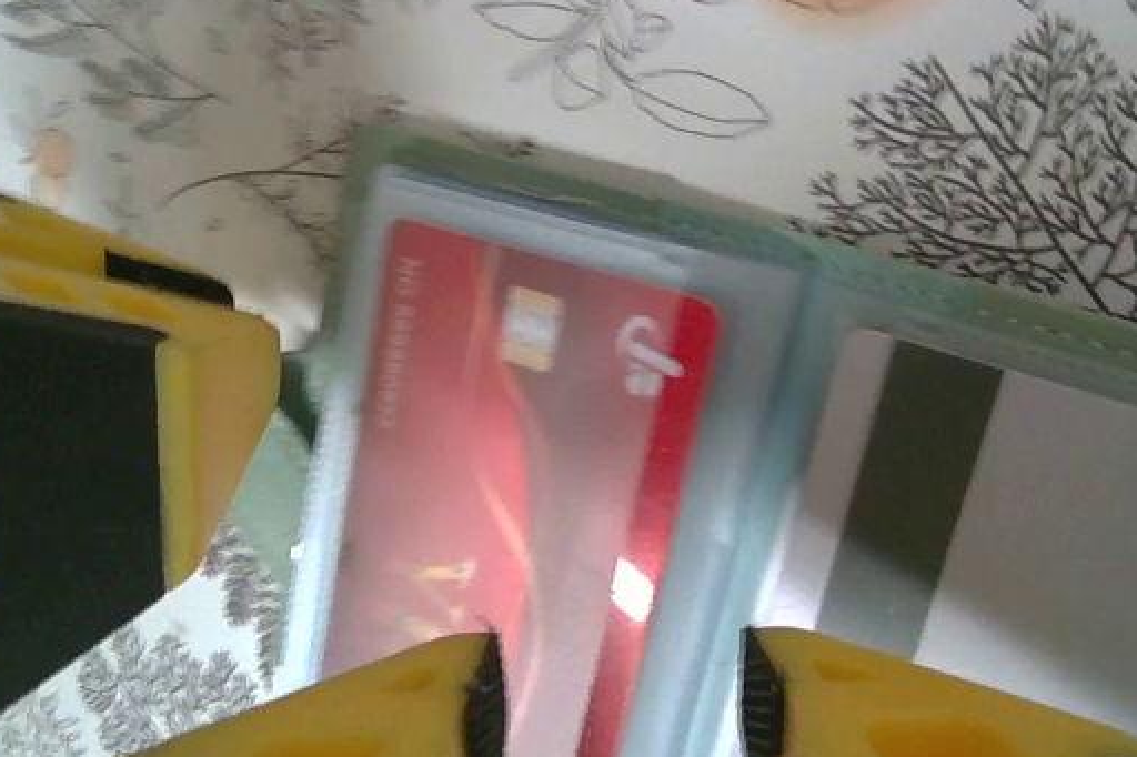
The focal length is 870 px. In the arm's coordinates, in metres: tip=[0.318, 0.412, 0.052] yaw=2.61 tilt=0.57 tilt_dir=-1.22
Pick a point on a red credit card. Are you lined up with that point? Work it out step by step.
Red credit card: at (536, 385)
Going straight down, the gripper lands at: (730, 565)
Gap right in the image ~ -0.025 m
Gap up in the image ~ 0.027 m
Image right, in the arm's axes = (cos(yaw), sin(yaw)) = (cos(2.61), sin(2.61)) = (-0.862, 0.507)
Image up, in the arm's axes = (-sin(yaw), cos(yaw)) = (-0.507, -0.862)
Move = gap right * image right + gap up * image up = -0.025 * (-0.862, 0.507) + 0.027 * (-0.507, -0.862) = (0.008, -0.036) m
Target = tip + move = (0.318, 0.412) + (0.008, -0.036) = (0.326, 0.376) m
Length of the move = sqrt(0.008**2 + (-0.036)**2) = 0.037 m
Lined up (within 0.02 m)? 0.037 >= 0.02, so no
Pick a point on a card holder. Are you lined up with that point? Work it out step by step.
Card holder: at (789, 296)
Going straight down, the gripper lands at: (730, 565)
Gap right in the image ~ 0.009 m
Gap up in the image ~ 0.039 m
Image right, in the arm's axes = (cos(yaw), sin(yaw)) = (cos(2.61), sin(2.61)) = (-0.862, 0.507)
Image up, in the arm's axes = (-sin(yaw), cos(yaw)) = (-0.507, -0.862)
Move = gap right * image right + gap up * image up = 0.009 * (-0.862, 0.507) + 0.039 * (-0.507, -0.862) = (-0.028, -0.029) m
Target = tip + move = (0.318, 0.412) + (-0.028, -0.029) = (0.290, 0.383) m
Length of the move = sqrt((-0.028)**2 + (-0.029)**2) = 0.040 m
Lined up (within 0.02 m)? 0.040 >= 0.02, so no
